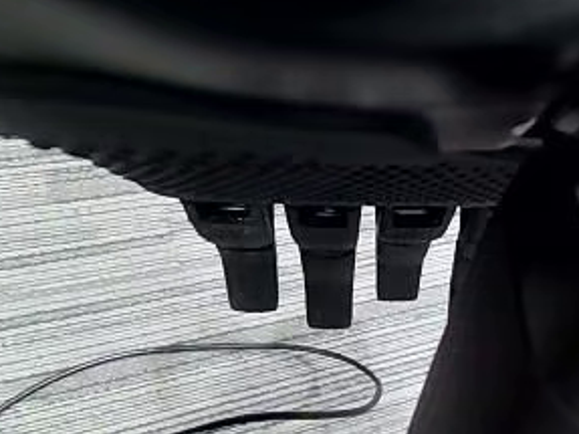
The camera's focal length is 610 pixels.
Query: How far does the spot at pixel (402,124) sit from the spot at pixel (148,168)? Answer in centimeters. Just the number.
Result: 3.6
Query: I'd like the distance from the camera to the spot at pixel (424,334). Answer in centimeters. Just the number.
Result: 63.5
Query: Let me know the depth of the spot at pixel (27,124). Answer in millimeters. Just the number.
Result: 74
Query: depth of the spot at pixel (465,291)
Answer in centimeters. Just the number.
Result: 7.1
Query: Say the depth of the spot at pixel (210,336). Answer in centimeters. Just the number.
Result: 60.0
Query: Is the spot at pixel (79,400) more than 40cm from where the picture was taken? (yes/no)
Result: yes
